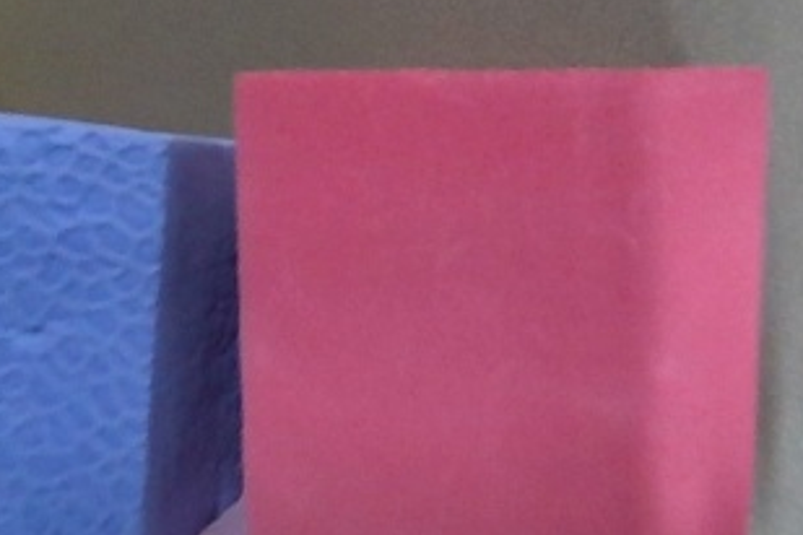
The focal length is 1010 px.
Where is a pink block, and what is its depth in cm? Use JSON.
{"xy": [500, 266], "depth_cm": 10.9}
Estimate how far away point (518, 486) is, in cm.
11.3
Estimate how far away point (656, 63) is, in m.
0.162
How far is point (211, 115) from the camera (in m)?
0.171
